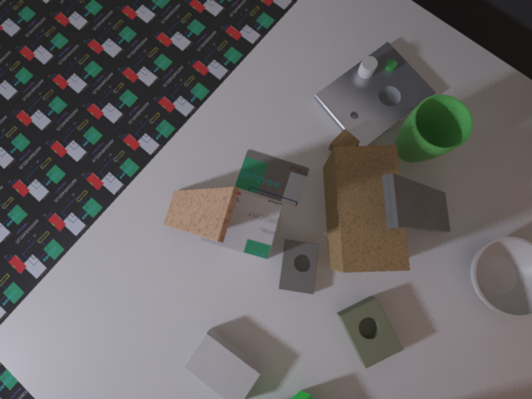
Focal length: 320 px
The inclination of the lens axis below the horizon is 80°.
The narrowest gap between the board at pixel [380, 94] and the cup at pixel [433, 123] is 1.2 cm.
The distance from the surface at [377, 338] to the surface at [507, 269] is 18.4 cm.
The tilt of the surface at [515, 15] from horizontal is 90°.
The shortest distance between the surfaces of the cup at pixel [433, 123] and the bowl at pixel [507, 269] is 11.3 cm.
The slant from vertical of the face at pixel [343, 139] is 90°.
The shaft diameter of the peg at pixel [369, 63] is 2.0 cm.
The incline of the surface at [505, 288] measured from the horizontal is 0°.
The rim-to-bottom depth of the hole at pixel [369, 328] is 1.8 cm.
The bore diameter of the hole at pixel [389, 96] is 2.9 cm.
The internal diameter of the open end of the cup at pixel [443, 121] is 5.8 cm.
